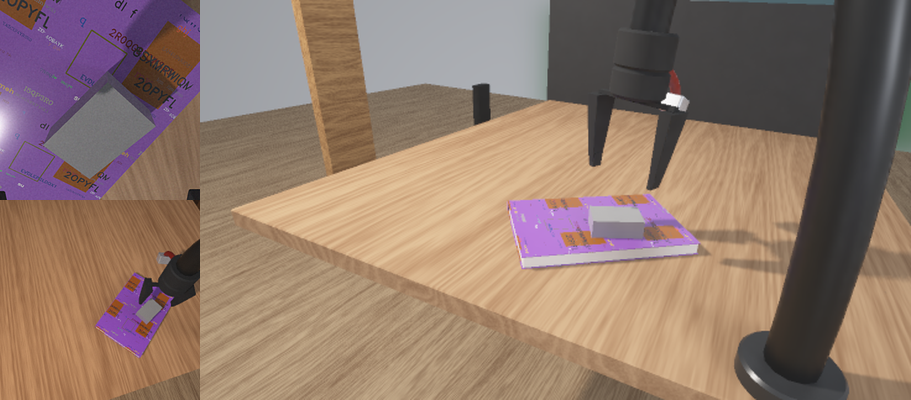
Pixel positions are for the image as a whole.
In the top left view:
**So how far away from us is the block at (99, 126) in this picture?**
roughly 6.1 inches

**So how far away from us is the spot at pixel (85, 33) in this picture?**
roughly 6.0 inches

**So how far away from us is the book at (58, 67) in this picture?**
roughly 6.5 inches

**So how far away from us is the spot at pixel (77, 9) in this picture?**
roughly 5.8 inches

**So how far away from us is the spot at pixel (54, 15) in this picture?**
roughly 5.8 inches

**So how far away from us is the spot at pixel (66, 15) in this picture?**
roughly 5.8 inches

